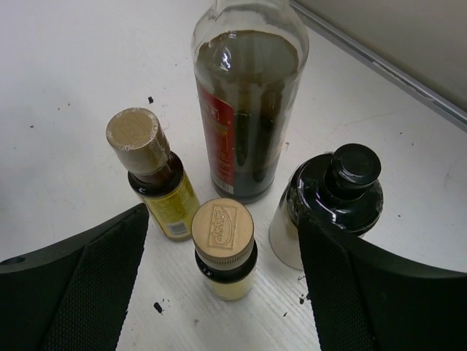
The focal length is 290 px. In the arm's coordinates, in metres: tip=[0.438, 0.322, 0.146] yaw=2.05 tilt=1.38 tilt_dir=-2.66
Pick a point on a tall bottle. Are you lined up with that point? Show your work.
Tall bottle: at (250, 44)
Where the gripper would land if it went straight down: (221, 211)
Gap right in the image ≈ 0.014 m
Gap up in the image ≈ 0.068 m
Image right, in the arm's axes = (cos(yaw), sin(yaw)) = (cos(2.05), sin(2.05)) = (-0.461, 0.887)
Image up, in the arm's axes = (-sin(yaw), cos(yaw)) = (-0.887, -0.461)
Move = gap right × image right + gap up × image up = 0.014 × (-0.461, 0.887) + 0.068 × (-0.887, -0.461) = (-0.067, -0.019) m
Target = tip + move = (0.438, 0.322) + (-0.067, -0.019) = (0.371, 0.303) m
Length of the move = √((-0.067)² + (-0.019)²) = 0.070 m
Lined up (within 0.02 m)? 0.070 ≥ 0.02, so no
